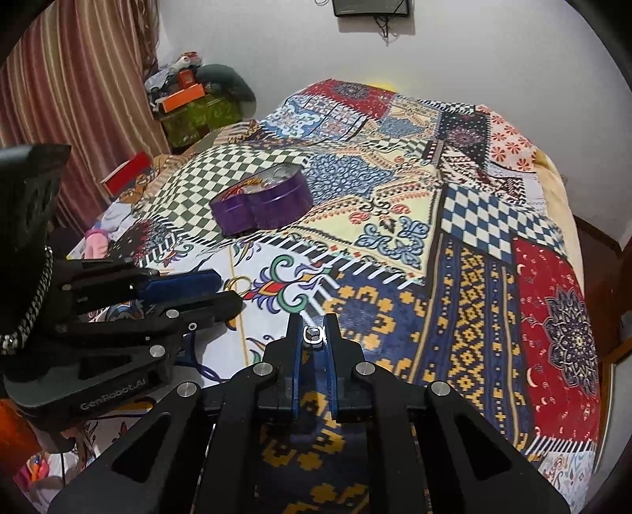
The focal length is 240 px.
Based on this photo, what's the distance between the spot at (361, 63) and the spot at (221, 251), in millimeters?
approx. 1401 mm
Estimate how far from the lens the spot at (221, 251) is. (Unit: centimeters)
approx. 18.4 cm
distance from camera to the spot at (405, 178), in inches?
approx. 8.6 in
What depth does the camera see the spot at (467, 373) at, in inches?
approx. 4.3 in
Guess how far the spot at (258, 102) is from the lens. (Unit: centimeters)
approx. 145.6 cm
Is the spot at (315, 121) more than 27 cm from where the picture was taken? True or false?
true
